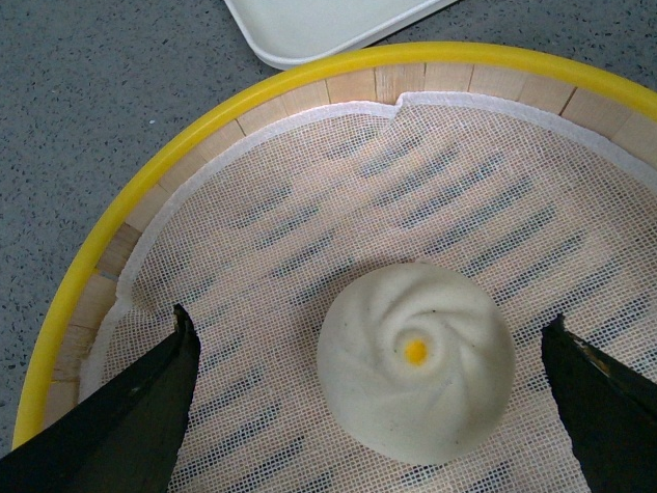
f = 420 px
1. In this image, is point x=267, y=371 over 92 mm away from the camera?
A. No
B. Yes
B
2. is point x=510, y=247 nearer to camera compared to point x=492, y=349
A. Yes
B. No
B
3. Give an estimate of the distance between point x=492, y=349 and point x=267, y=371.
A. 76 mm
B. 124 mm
A
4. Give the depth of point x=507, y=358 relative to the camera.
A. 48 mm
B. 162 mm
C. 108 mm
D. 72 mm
C
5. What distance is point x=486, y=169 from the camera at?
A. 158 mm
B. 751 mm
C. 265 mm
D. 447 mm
A
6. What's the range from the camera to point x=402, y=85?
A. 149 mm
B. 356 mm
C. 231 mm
A
